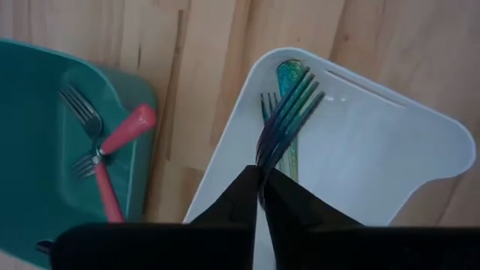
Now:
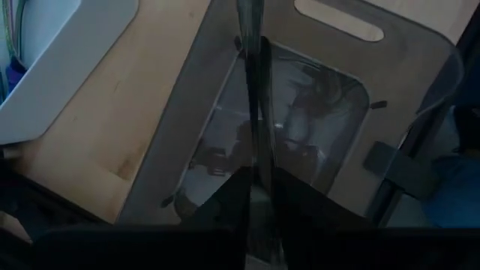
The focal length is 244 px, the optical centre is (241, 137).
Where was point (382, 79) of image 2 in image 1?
out of view
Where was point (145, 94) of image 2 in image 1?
[420, 209]
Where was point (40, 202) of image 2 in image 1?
out of view
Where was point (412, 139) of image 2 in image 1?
out of view
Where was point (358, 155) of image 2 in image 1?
out of view
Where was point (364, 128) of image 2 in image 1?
out of view
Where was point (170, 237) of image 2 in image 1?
on the gripper
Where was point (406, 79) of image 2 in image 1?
out of view
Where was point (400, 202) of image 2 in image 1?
out of view
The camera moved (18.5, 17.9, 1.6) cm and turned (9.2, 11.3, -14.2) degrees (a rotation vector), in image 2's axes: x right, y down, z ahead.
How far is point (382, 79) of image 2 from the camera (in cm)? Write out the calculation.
Same point in image 1: out of view, so can't triangulate
Depth by eye ≈ 20.8 cm
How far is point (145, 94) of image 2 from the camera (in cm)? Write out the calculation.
Same point in image 1: (420, 209)
Lens distortion: small
Corrected for the turn = (420, 209) rotated by (-9.2, -11.3, 14.2) degrees = (339, 279)
Disparity in x = 339 − 145 = 194 px
Pixels from centre = 339 − 241 = 98 px
Depth = (focal length × move right − pixels from centre × move ahead) / disparity = (244 × 18.5 − 98 × 1.6) / 194 = (4514 − 156.8) / 194 = 4357.2 / 194 = 22.5 cm
